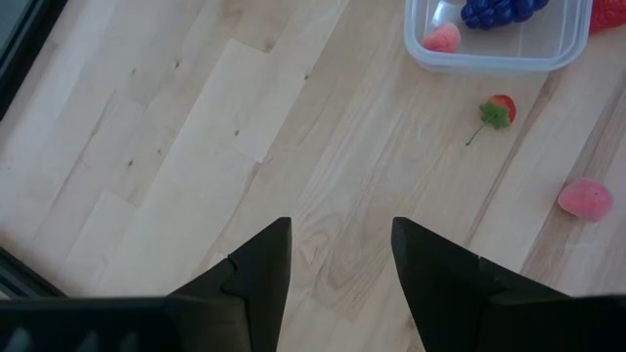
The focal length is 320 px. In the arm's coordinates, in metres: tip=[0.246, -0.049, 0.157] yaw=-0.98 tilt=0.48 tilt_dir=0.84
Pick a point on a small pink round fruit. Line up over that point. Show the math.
Small pink round fruit: pixel (585, 198)
Spot straight below the gripper: (353, 223)
Gap right in the image ≈ 0.170 m
Gap up in the image ≈ 0.018 m
Image right, in the arm's axes = (cos(yaw), sin(yaw)) = (cos(-0.98), sin(-0.98)) = (0.557, -0.830)
Image up, in the arm's axes = (-sin(yaw), cos(yaw)) = (0.830, 0.557)
Move = gap right · image right + gap up · image up = 0.170 · (0.557, -0.830) + 0.018 · (0.830, 0.557) = (0.110, -0.131) m
Goal = tip + move = (0.246, -0.049) + (0.110, -0.131) = (0.356, -0.180) m
Length of the move = √(0.110² + (-0.131)²) = 0.171 m
Lined up before moving (within 0.02 m)? 0.171 ≥ 0.02, so no
